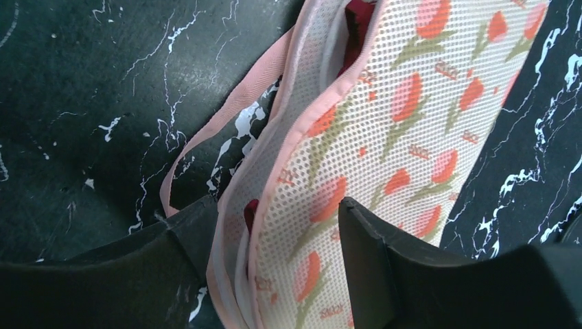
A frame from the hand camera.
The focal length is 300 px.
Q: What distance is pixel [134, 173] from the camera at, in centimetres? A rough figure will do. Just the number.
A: 18
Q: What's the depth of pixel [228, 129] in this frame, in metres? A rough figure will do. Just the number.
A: 0.20
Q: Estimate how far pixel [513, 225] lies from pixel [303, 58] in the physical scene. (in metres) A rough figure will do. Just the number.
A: 0.31
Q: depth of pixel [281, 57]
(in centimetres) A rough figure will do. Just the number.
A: 20
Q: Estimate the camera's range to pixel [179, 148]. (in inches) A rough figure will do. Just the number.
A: 8
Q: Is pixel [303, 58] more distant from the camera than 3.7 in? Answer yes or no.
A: yes
